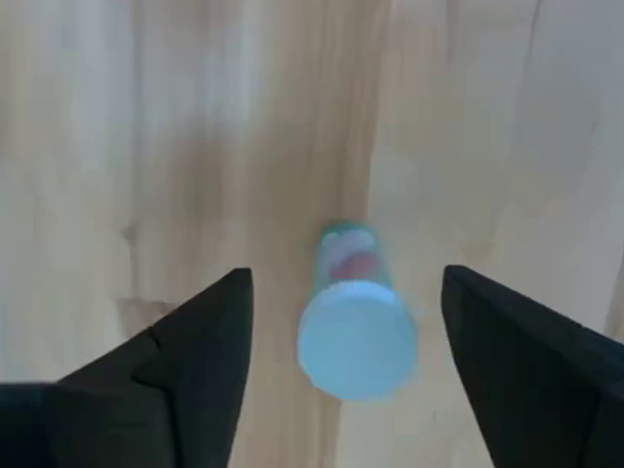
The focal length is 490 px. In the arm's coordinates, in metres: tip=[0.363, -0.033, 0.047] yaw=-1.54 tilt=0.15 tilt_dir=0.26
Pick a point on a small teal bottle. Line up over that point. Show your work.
Small teal bottle: pixel (352, 324)
Where the gripper would land: (347, 289)
Error right in the picture ≈ 0.001 m
Error up in the picture ≈ -0.005 m
Picture right, in the arm's axes = (cos(yaw), sin(yaw)) = (cos(-1.54), sin(-1.54)) = (0.031, -1.000)
Picture up, in the arm's axes = (-sin(yaw), cos(yaw)) = (1.000, 0.031)
Move = error right * picture right + error up * picture up = 0.001 * (0.031, -1.000) + (-0.005) * (1.000, 0.031) = (-0.005, -0.001) m
Target = tip + move = (0.363, -0.033) + (-0.005, -0.001) = (0.358, -0.034) m
Length of the move = sqrt((-0.005)^2 + (-0.001)^2) = 0.005 m
Lined up already (within 0.02 m)? 0.005 < 0.02, so yes
